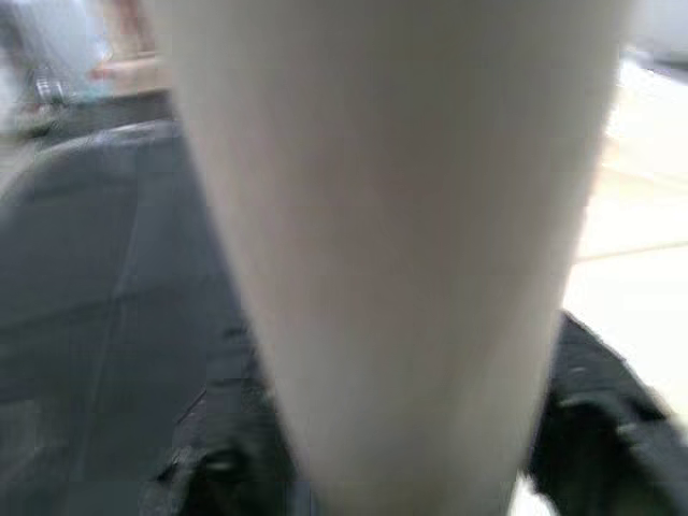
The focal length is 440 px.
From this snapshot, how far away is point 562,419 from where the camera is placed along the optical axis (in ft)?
0.202

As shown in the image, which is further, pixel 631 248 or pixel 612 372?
pixel 631 248

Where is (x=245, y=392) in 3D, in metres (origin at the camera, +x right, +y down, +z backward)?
(-0.014, 0.020, -0.061)

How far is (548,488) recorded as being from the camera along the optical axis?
0.213ft

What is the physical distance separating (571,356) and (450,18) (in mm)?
53

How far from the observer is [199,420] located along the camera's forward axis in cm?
5.9

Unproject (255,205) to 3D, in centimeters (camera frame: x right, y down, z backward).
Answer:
(-1.0, -0.5, -4.9)

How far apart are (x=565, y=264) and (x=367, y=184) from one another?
3.0 cm

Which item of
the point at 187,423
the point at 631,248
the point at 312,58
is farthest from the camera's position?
the point at 631,248

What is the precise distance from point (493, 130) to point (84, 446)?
8.72 inches

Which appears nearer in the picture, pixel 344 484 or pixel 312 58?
pixel 312 58

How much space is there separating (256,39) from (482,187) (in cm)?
2.6

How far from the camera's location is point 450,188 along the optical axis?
44 mm

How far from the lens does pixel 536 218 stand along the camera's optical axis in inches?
1.91

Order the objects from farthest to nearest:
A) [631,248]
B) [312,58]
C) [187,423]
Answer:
[631,248] → [187,423] → [312,58]

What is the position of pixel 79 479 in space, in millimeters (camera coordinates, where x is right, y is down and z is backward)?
(-111, 95, -180)

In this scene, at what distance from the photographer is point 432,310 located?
0.051 meters

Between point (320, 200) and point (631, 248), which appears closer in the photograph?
point (320, 200)

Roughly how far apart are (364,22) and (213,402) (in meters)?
0.052

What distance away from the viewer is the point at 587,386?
6.1 cm

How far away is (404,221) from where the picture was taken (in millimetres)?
46

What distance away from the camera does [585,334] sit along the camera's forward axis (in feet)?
0.228
